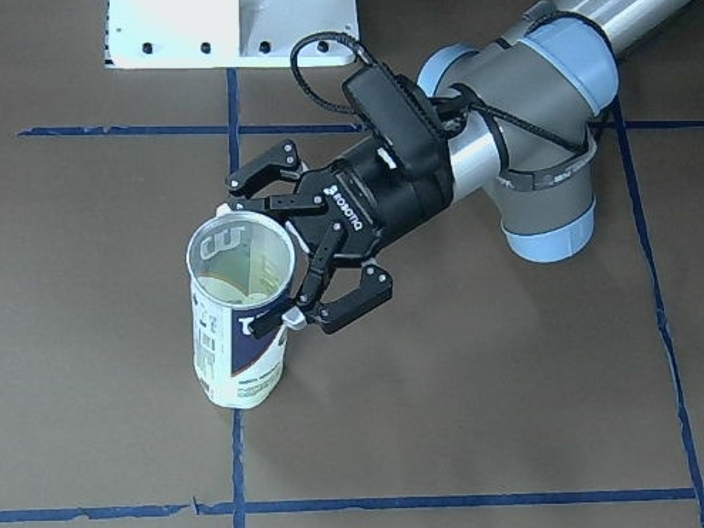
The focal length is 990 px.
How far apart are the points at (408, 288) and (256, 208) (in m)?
0.260
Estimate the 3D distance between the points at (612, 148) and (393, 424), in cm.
39.0
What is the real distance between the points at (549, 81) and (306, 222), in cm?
19.8
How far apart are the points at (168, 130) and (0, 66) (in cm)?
19.1
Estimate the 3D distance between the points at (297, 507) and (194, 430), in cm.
11.3
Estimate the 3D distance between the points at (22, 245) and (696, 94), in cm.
71.1
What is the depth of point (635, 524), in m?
0.843
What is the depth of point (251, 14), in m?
1.027
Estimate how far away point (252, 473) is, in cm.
84.5
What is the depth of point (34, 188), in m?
0.956
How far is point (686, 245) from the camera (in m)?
0.965
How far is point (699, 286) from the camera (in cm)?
94.2
